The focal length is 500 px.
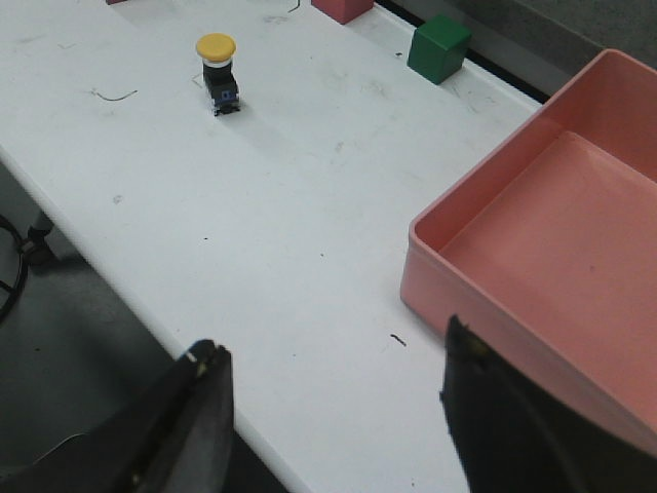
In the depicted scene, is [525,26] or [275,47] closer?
[525,26]

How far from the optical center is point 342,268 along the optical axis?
1.502ft

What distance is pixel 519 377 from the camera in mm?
89

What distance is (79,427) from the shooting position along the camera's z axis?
1.03 m

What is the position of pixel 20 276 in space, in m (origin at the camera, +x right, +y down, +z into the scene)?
(-0.711, 0.099, 1.186)

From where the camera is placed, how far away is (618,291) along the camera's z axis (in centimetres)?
45.8

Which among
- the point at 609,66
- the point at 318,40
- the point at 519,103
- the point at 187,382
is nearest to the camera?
the point at 187,382

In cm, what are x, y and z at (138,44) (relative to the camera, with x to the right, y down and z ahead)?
(-22.1, -22.4, 60.2)

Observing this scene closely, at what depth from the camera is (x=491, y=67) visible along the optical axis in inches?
24.15

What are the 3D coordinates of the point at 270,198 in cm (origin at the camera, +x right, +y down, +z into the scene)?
(-5.4, -3.5, 49.5)

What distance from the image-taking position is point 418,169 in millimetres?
527

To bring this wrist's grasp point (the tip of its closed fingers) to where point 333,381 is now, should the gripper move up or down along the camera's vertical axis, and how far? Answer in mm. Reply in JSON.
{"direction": "down", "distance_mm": 85}

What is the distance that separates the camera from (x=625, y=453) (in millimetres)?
67

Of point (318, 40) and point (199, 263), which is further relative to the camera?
point (318, 40)

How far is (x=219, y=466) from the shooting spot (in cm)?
10.4

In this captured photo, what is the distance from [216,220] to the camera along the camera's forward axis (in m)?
0.48

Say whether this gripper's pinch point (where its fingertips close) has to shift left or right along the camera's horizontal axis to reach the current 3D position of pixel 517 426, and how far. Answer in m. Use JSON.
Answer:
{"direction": "right", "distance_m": 0.025}

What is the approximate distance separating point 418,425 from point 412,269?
119mm

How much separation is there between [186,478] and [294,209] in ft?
1.34

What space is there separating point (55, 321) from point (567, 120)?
1.11 meters

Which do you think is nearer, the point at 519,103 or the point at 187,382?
the point at 187,382

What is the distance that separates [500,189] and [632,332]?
0.17 m

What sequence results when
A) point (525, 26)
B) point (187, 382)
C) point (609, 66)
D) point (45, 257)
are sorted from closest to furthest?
1. point (187, 382)
2. point (609, 66)
3. point (525, 26)
4. point (45, 257)

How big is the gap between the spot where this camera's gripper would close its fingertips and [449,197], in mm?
290

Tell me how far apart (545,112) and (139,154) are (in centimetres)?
38.6

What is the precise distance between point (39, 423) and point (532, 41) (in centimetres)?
110.4

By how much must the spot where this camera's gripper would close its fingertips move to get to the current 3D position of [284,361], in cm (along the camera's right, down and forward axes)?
(-3.6, 7.0, 29.1)
